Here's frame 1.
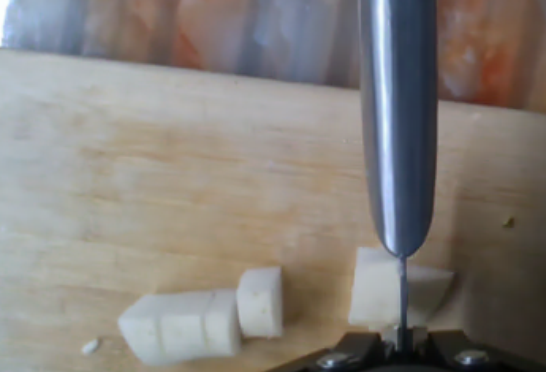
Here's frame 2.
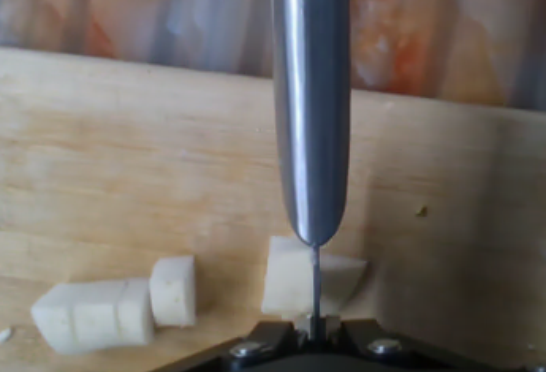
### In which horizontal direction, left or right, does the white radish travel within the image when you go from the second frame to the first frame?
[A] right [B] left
[A]

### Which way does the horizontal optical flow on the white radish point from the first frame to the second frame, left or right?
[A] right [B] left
[B]

